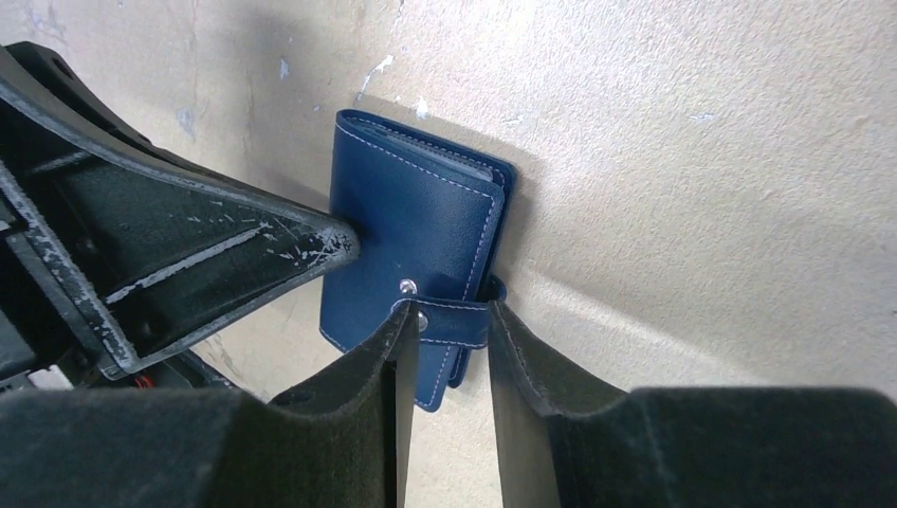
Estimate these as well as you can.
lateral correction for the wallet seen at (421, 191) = Left.
